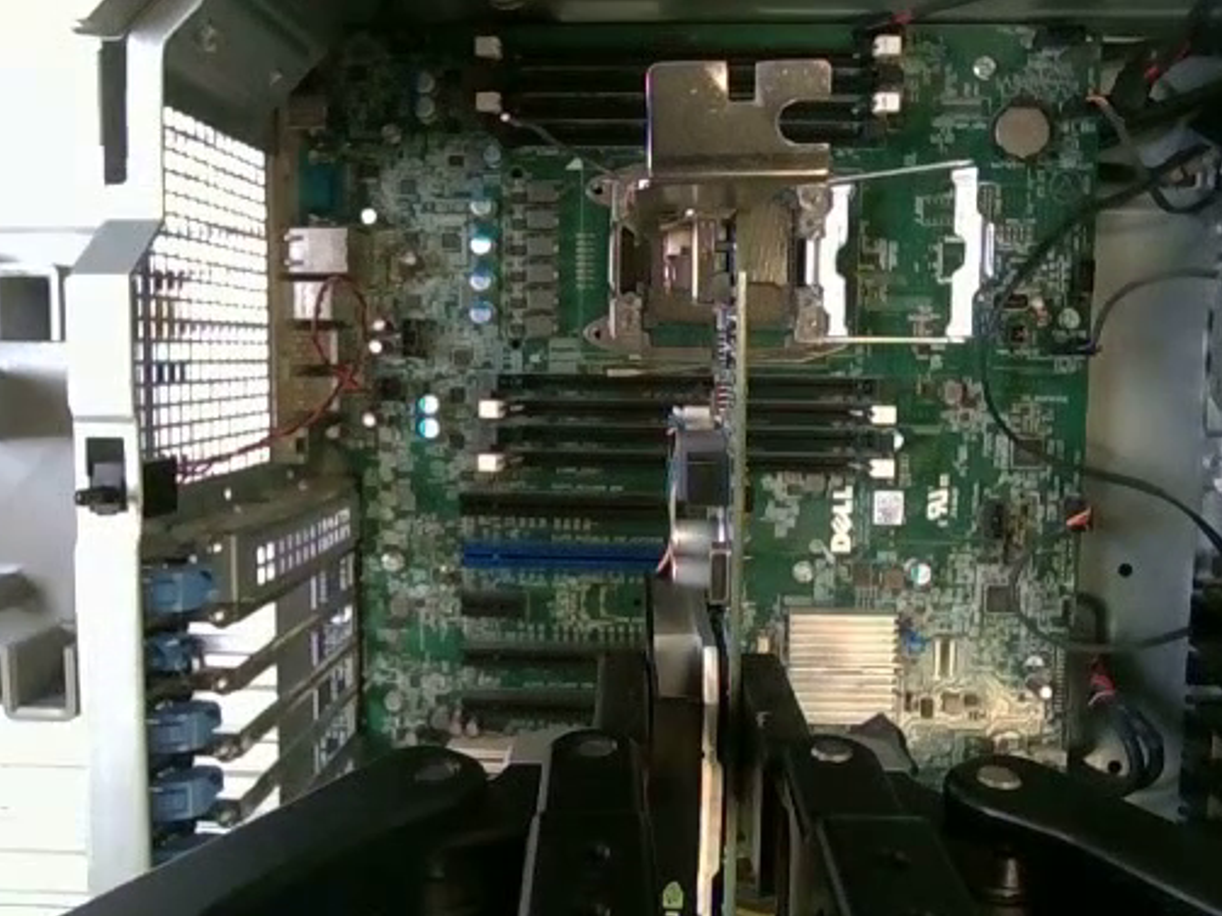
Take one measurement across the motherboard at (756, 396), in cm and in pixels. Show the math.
Physical size ≈ 28.6 cm
Opposite edges: (345, 392), (1084, 400)
Apparent size = √((1084 − 345)² + (400 − 392)²) = 739 px
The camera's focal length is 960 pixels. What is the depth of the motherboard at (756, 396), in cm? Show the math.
Depth = focal length × physical size ÷ apparent size = 960 × 28.6 ÷ 739 = 37.2 cm
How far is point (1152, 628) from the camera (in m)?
0.382
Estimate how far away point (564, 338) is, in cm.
37.4
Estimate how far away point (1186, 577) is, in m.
0.380
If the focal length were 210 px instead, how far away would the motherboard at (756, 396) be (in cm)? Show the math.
Depth = focal length × physical size ÷ apparent size = 210 × 28.6 ÷ 739 = 8.1 cm
